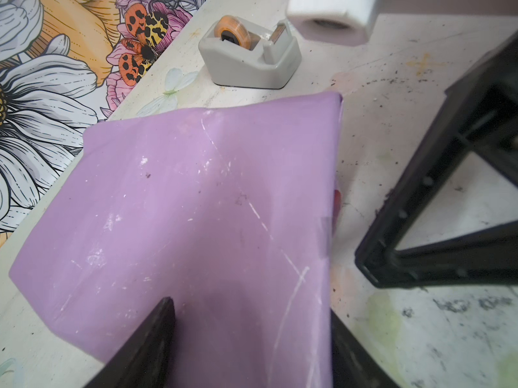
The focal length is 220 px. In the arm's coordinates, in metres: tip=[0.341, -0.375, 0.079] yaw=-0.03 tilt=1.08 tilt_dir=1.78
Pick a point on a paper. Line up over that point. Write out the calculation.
Paper: pixel (196, 208)
Spot straight below the gripper: (241, 312)
Error right in the image ≈ -0.021 m
Error up in the image ≈ 0.047 m
Image right, in the arm's axes = (cos(yaw), sin(yaw)) = (cos(-0.03), sin(-0.03)) = (1.000, -0.030)
Image up, in the arm's axes = (-sin(yaw), cos(yaw)) = (0.030, 1.000)
Move = error right × image right + error up × image up = -0.021 × (1.000, -0.030) + 0.047 × (0.030, 1.000) = (-0.020, 0.048) m
Target = tip + move = (0.341, -0.375) + (-0.020, 0.048) = (0.321, -0.327) m
Distance to move = √((-0.020)² + 0.048²) = 0.052 m
Lined up to begin with (within 0.02 m)? 0.052 ≥ 0.02, so no
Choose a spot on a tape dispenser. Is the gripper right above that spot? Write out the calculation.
Tape dispenser: pixel (249, 64)
Spot straight below the gripper: (241, 312)
Error right in the image ≈ -0.003 m
Error up in the image ≈ 0.230 m
Image right, in the arm's axes = (cos(yaw), sin(yaw)) = (cos(-0.03), sin(-0.03)) = (1.000, -0.030)
Image up, in the arm's axes = (-sin(yaw), cos(yaw)) = (0.030, 1.000)
Move = error right × image right + error up × image up = -0.003 × (1.000, -0.030) + 0.230 × (0.030, 1.000) = (0.004, 0.230) m
Target = tip + move = (0.341, -0.375) + (0.004, 0.230) = (0.345, -0.145) m
Distance to move = √(0.004² + 0.230²) = 0.230 m
Lined up (within 0.02 m)? 0.230 ≥ 0.02, so no
